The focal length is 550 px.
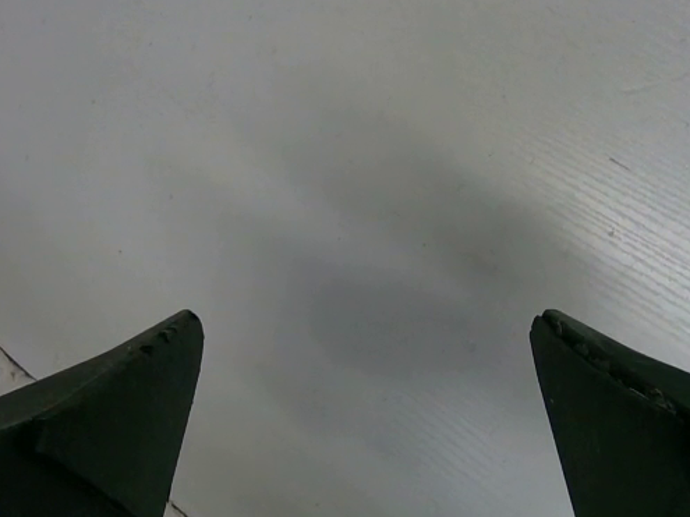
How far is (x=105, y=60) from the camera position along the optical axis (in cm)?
30.8

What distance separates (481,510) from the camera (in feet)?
0.817

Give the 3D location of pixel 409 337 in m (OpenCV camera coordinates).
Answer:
(0.030, 0.037, 0.257)

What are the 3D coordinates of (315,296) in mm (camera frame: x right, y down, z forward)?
(-14, 18, 272)

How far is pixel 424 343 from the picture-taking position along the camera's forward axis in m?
0.254

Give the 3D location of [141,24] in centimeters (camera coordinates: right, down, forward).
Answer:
(-11.1, -12.8, 29.9)

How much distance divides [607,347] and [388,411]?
166 mm

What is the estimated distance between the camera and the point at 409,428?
259mm

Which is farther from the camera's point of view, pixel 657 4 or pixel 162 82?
pixel 162 82

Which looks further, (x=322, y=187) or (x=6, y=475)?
(x=322, y=187)

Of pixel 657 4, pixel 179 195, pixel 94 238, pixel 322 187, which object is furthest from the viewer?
pixel 94 238

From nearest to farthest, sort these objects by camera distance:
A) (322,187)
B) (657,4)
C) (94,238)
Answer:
(657,4) < (322,187) < (94,238)

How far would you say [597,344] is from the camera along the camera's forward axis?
111 mm

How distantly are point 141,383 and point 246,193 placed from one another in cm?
18.0

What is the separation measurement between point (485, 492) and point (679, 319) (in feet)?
0.371

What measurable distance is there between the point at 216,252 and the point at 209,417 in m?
0.087

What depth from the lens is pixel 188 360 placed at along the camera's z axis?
0.140 m

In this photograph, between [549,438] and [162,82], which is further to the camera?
[162,82]

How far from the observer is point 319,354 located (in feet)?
0.894

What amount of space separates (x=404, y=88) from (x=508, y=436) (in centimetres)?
16.5

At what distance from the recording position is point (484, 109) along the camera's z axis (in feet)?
0.786

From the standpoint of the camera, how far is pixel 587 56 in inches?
8.80

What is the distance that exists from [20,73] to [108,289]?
0.142 m
